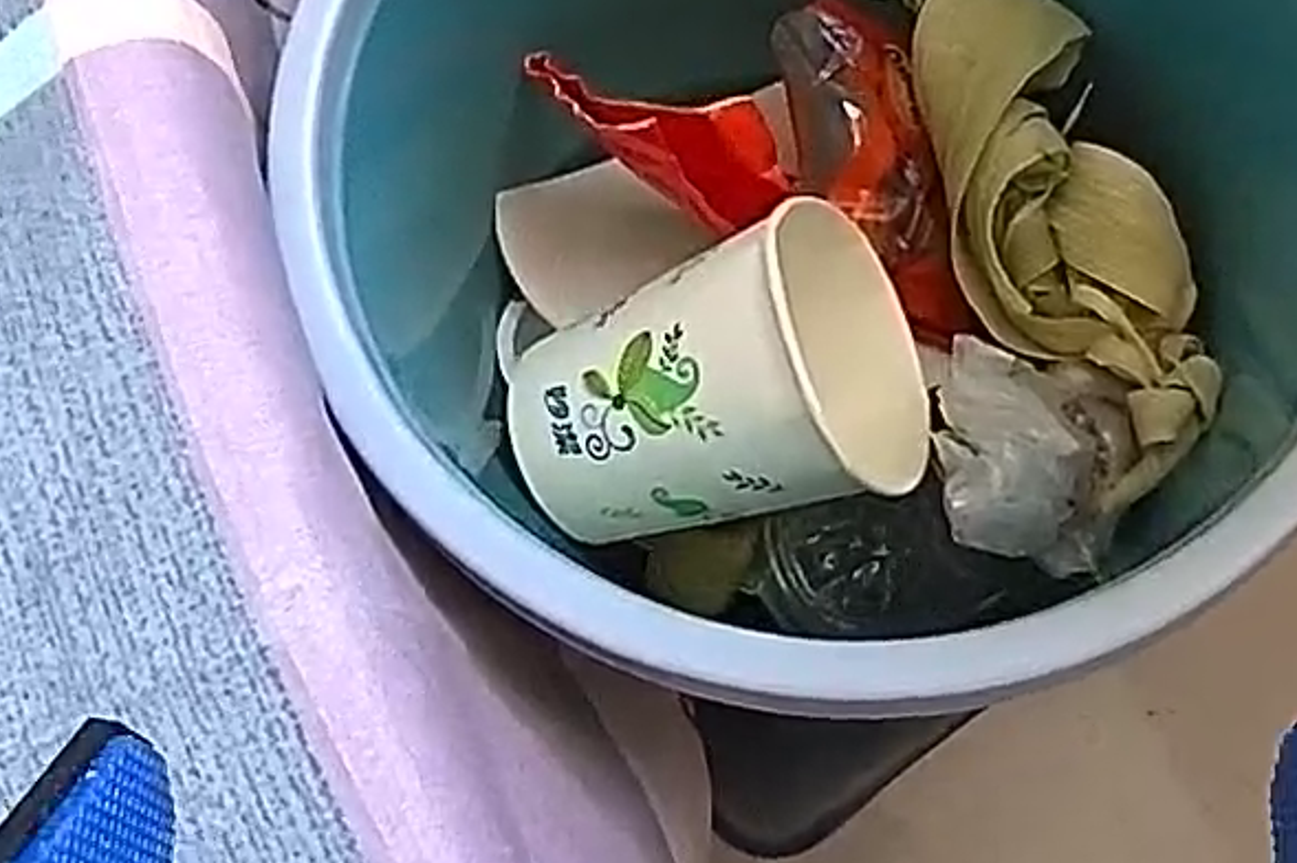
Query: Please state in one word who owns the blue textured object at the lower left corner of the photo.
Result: Unknown
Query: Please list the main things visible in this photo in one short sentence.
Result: The photo shows a round bin holding a white cup with a green leaf print, crumpled red material, a twisted yellowish-green item and crumpled translucent plastic, beside a grey textured surface with a pinkish edge.
Query: Could you tell me how long the paper cup at pixel x=723, y=377 is in the real world? Round it.
Result: 10 centimetres.
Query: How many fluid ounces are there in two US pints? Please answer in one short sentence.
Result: Two US pints equal 32 US fluid ounces.
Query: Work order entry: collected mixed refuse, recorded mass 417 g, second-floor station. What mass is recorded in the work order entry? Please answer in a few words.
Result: 417 g
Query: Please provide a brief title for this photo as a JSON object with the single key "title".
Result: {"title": "Discarded Items Seen from Above"}
Query: Quick check: the paper cup at pixel x=723, y=377 wider than 9 centimetres? Yes or no?
Result: no
